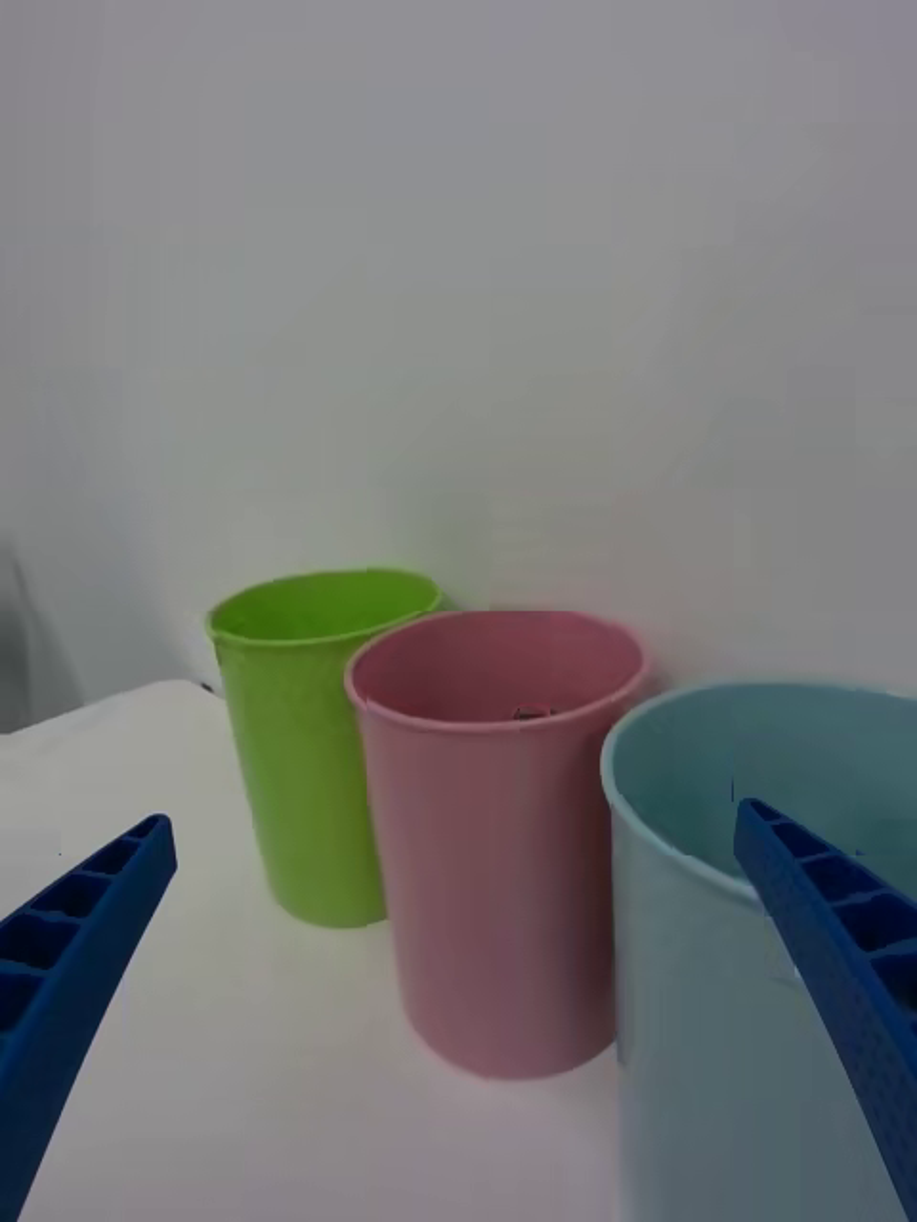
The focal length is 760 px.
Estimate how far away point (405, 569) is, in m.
0.588
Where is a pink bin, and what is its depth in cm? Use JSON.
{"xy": [501, 858], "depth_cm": 36.0}
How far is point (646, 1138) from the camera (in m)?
0.312
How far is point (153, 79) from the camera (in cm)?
65.2
